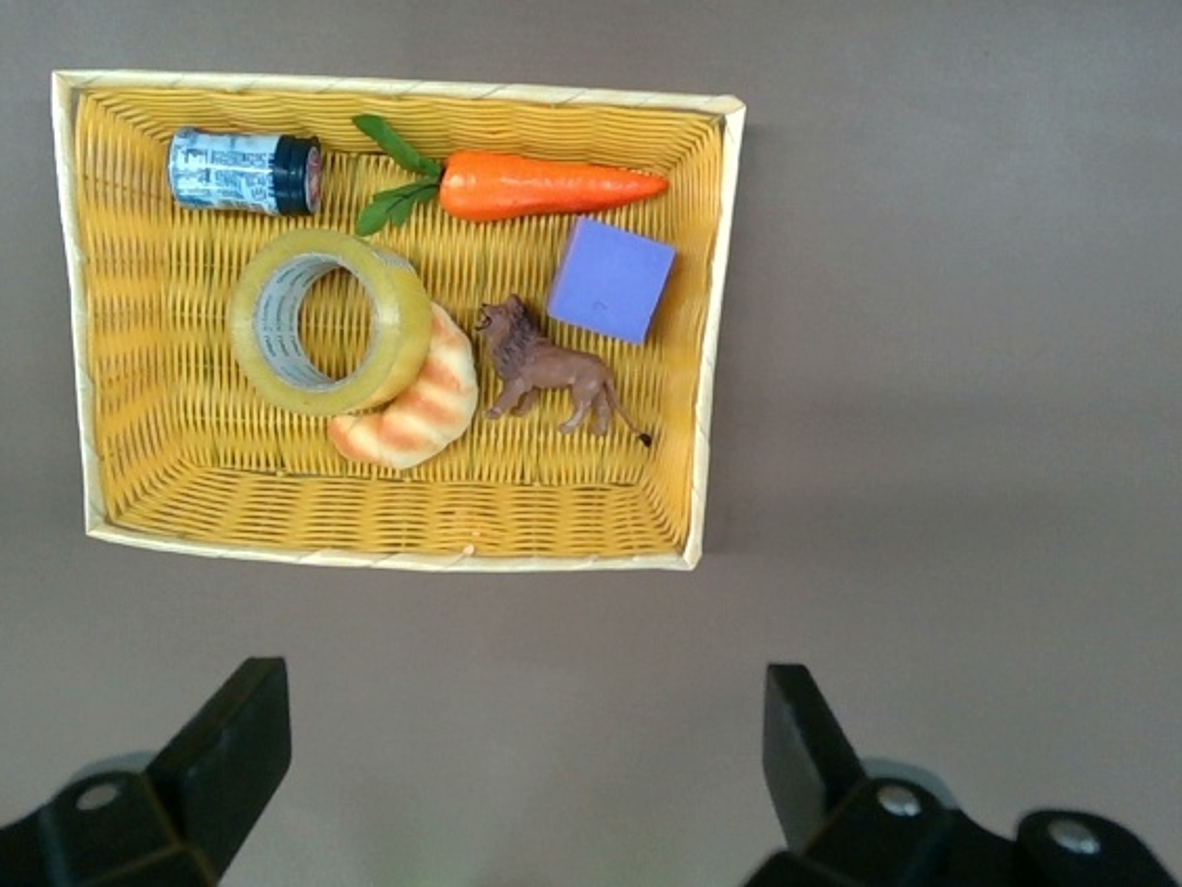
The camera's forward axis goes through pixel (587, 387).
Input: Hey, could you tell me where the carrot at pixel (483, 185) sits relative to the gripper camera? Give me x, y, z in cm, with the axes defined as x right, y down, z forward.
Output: [-6.4, -12.3, 49.6]
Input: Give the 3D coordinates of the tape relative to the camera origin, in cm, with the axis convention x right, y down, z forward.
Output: [-19.2, -6.0, 49.4]
